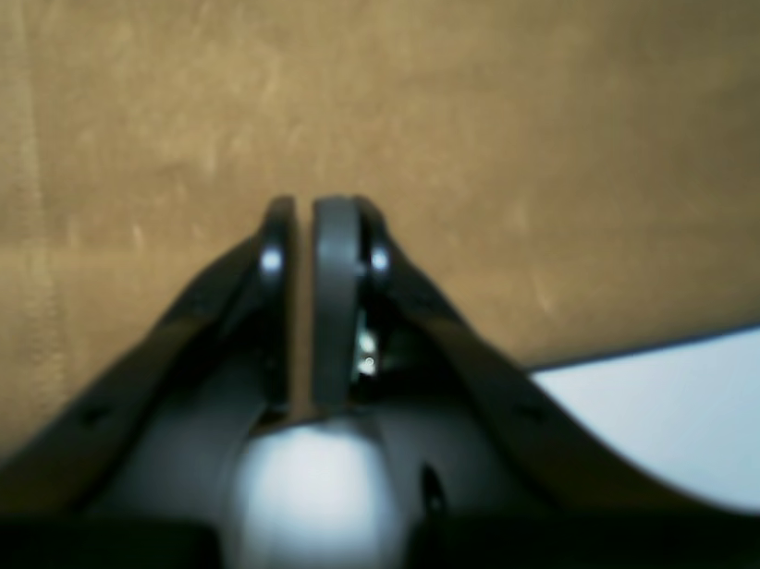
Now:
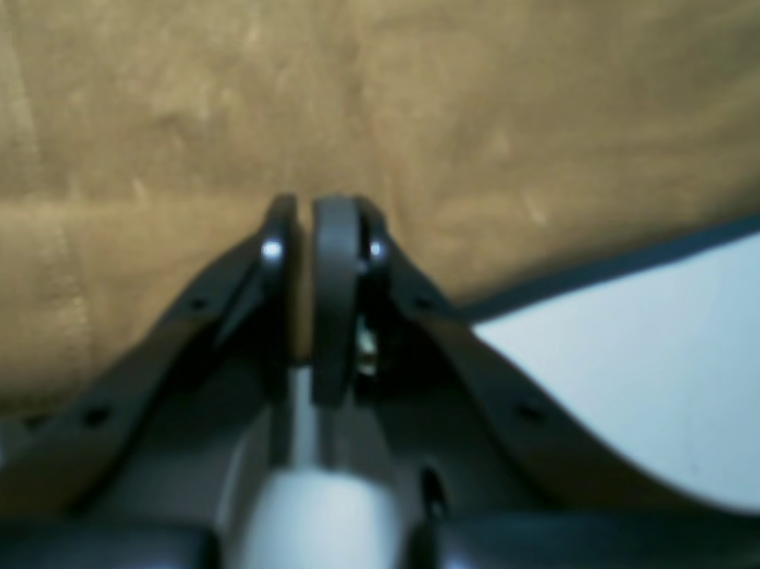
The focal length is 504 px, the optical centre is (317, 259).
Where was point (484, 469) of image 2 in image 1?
on the gripper
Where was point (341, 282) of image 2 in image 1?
moved
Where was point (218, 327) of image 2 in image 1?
on the gripper
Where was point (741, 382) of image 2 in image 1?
out of view
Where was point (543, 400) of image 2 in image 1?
on the gripper
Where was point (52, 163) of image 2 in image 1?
moved
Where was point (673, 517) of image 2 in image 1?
on the gripper
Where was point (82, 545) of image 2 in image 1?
on the gripper
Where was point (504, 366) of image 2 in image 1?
on the gripper
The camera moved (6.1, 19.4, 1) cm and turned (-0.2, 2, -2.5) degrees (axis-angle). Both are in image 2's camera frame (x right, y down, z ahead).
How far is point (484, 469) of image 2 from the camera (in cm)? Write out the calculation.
Match in image 1: it moves with the camera, so can't triangulate
Depth ≈ 6.2 cm
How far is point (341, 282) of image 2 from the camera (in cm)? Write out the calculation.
Match in image 1: it moved, so can't triangulate
Depth ≈ 9.3 cm
